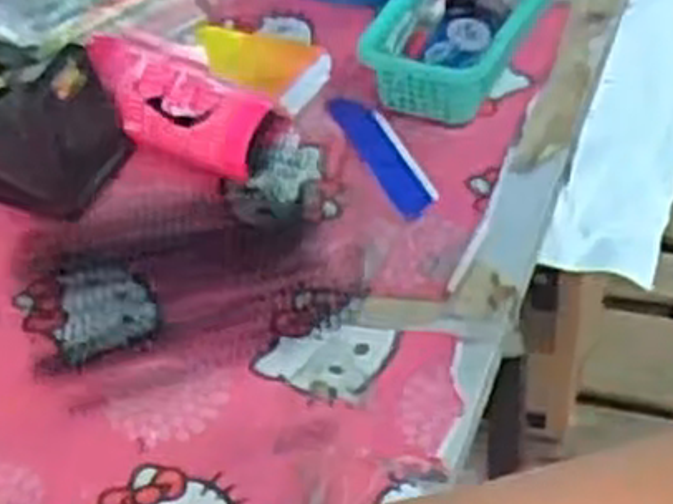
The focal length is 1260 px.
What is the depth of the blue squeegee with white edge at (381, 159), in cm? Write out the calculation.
Edges: (340, 98), (424, 214)
Physical size ≈ 9.3 cm
Size in the image = sqrt((424 - 340)^2 + (214 - 98)^2) = 143 px
Distance = focal length * physical size / size in the image = 1260 * 9.3 / 143 = 81.9 cm
